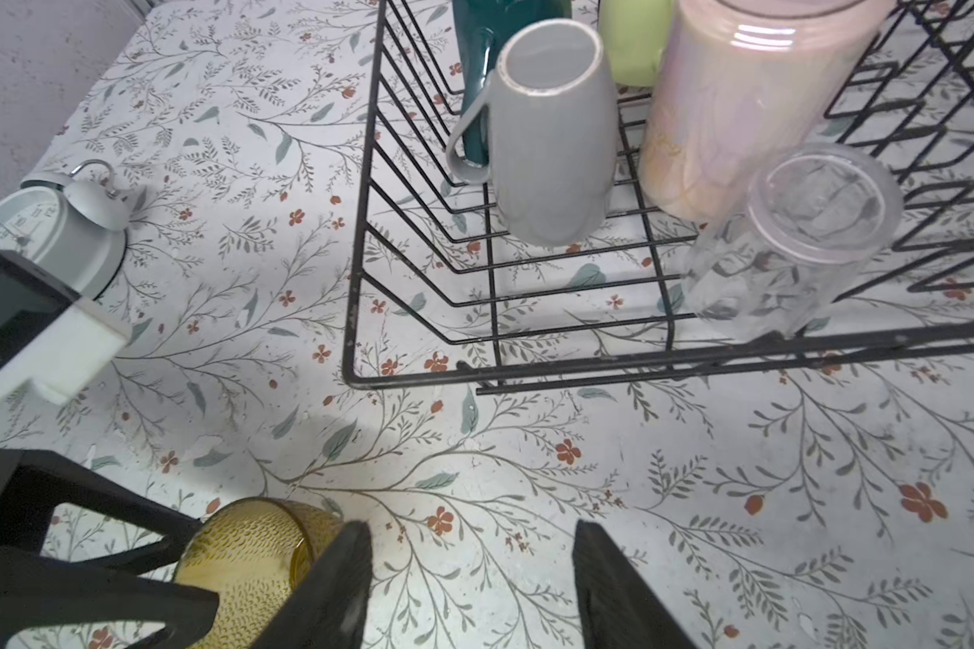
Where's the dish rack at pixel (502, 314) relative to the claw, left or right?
right
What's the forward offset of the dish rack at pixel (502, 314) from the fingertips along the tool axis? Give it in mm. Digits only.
201
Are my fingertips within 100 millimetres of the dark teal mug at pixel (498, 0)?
No
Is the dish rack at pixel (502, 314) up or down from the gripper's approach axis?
down
